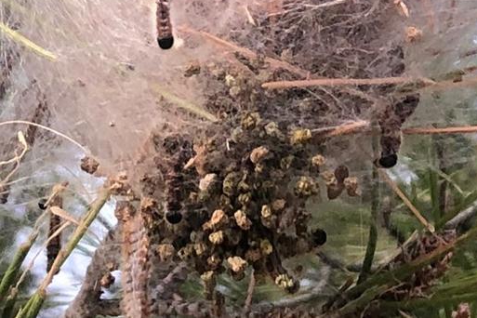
I need the width of the clumped debris in nest. Answer: 2.0 inches wide.
